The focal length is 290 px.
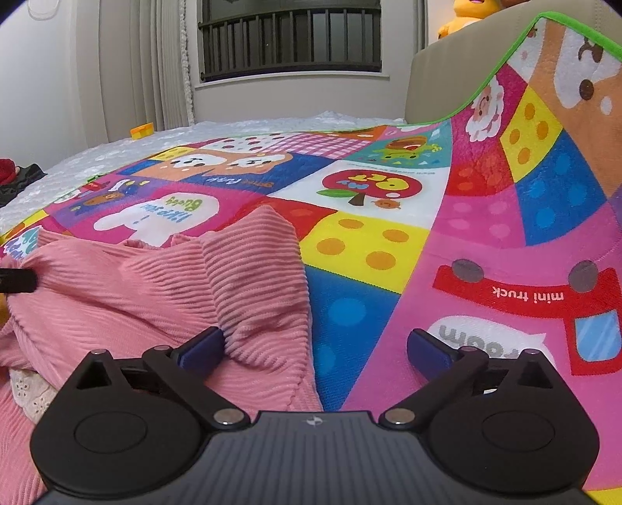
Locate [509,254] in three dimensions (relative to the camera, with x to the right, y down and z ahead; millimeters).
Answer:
(167, -7, 207)

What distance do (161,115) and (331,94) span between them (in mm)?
1346

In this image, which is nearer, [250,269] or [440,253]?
[250,269]

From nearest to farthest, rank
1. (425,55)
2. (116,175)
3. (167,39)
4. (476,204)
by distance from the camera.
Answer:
(476,204) → (116,175) → (425,55) → (167,39)

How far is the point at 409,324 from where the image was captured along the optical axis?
164 millimetres

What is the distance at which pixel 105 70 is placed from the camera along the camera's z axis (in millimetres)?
1325

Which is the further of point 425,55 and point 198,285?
point 425,55

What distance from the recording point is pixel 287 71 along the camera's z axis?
177.3cm

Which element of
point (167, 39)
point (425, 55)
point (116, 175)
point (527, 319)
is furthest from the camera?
point (167, 39)

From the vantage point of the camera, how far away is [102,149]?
105.7 centimetres

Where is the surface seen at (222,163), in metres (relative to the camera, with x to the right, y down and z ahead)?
(-0.173, -0.188, 0.507)

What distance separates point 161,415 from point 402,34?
2.17 m

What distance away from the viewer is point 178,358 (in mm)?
86

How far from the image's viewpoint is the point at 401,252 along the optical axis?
0.23 metres

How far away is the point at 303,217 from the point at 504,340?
0.21 m

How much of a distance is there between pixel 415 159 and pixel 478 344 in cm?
38.4

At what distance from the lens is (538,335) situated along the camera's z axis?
13.9 cm

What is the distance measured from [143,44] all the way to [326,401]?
2641 millimetres

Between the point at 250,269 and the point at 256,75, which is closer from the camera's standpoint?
the point at 250,269

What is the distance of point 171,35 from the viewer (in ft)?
4.90

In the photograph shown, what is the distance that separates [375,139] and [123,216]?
0.53 m

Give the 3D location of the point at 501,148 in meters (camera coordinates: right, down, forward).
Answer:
(0.240, -0.147, 0.294)

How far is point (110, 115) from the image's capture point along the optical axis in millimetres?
1524
